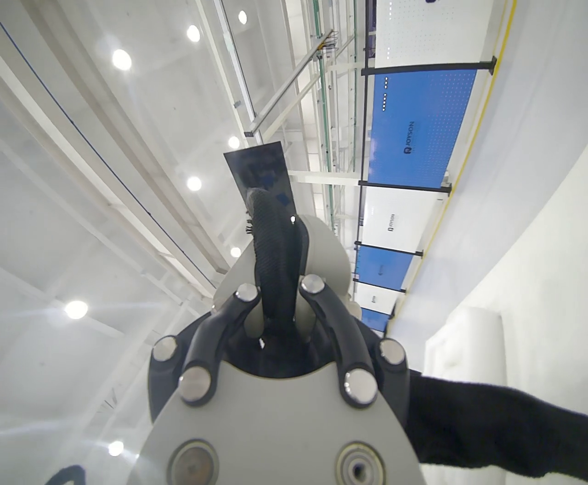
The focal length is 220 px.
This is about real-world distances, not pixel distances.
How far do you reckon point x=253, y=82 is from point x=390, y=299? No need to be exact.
5.2m.
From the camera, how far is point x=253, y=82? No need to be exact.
3.9m.
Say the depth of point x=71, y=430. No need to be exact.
2.6m.
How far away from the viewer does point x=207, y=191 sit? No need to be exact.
3.8m.
